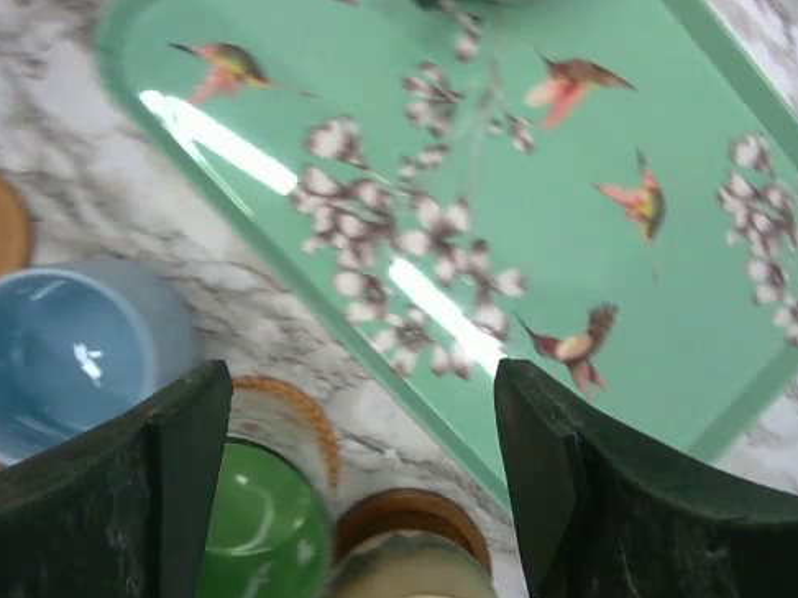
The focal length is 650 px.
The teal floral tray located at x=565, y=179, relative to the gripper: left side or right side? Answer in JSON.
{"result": "right"}
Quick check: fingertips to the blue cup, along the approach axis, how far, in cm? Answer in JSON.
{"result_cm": 12.1}
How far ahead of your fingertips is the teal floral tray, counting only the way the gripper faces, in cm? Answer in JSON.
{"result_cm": 22.7}
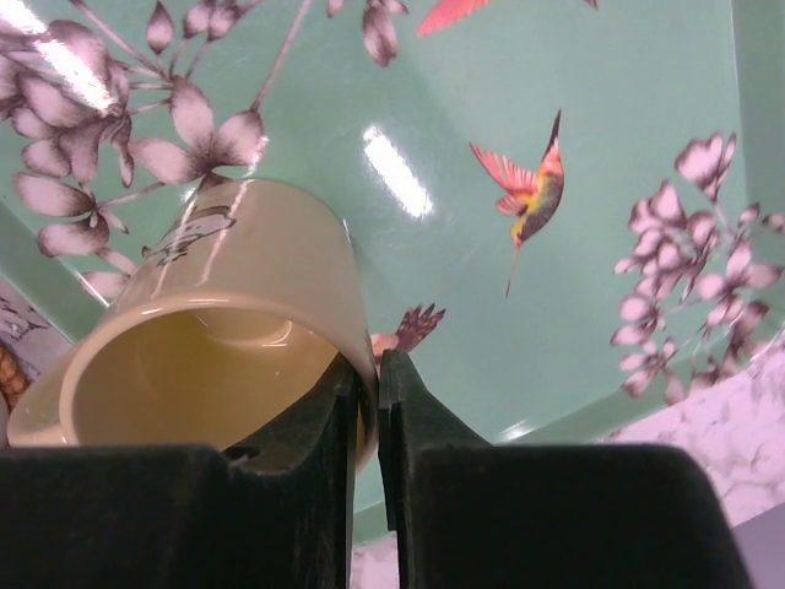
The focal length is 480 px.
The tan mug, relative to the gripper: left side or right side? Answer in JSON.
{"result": "left"}
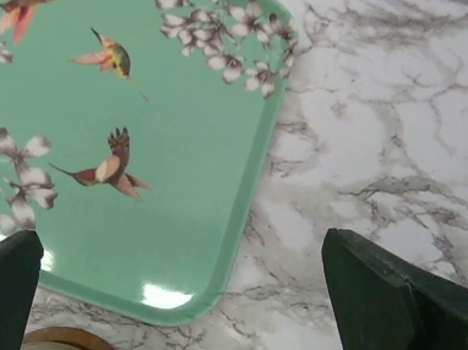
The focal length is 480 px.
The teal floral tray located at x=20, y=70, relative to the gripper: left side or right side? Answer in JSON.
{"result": "left"}
